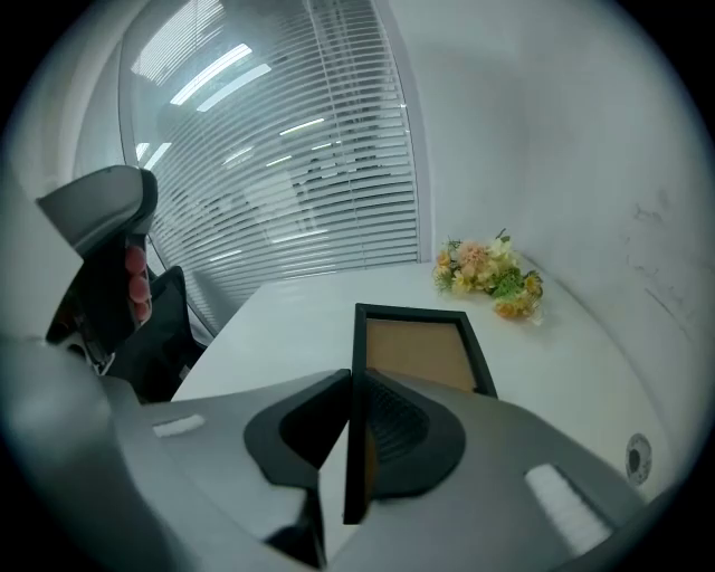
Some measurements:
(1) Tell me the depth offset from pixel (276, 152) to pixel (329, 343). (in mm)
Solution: around -65 millimetres
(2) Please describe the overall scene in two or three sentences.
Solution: The view shows a white table set against a pale wall, beside a window covered by horizontal blinds. A black-framed object with a brown panel is at the gripper's jaws, and a bunch of yellow, peach and green flowers lies on the table near the wall. At the left, fingers can be seen around a dark grip on another grey and black device.
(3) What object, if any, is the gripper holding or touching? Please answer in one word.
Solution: Frame
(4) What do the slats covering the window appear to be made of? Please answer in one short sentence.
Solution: The slats appear to be made of thin metal or plastic.
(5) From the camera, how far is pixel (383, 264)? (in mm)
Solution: around 481 millimetres
